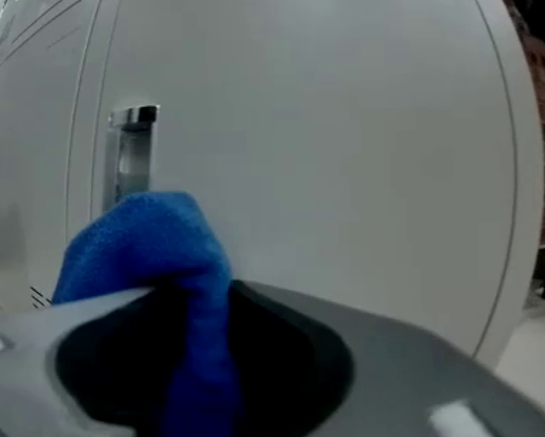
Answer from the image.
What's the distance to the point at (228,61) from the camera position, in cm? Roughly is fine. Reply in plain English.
The distance between the lens and the point at (228,61) is 10 cm.
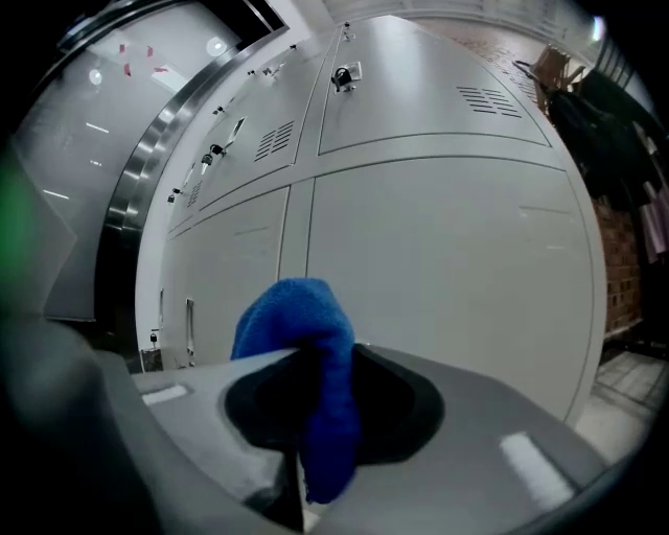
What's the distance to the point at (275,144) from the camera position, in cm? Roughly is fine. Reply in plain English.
The distance between the lens and the point at (275,144) is 19 cm.
